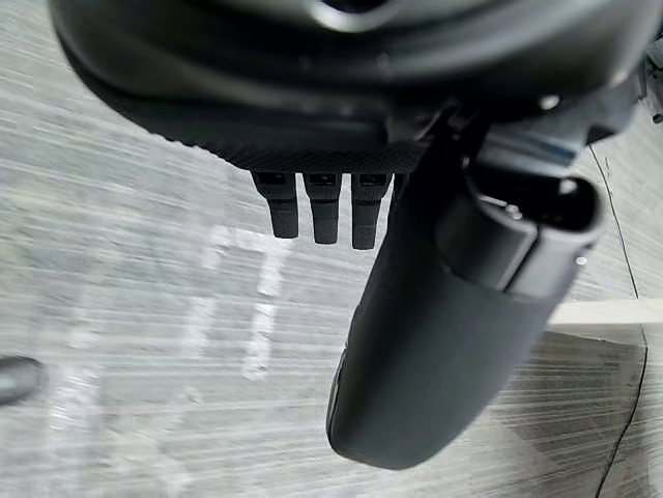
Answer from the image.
For this photo, is the spot at (190, 213) or the spot at (341, 291) closer to the camera?
[A] the spot at (341, 291)
[B] the spot at (190, 213)
B
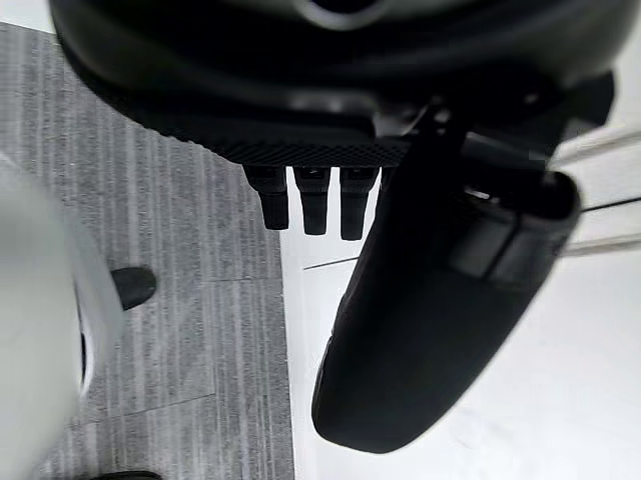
For this photo, is the spot at (29, 86) or the spot at (597, 304) closer to the camera?
[A] the spot at (29, 86)
[B] the spot at (597, 304)
B
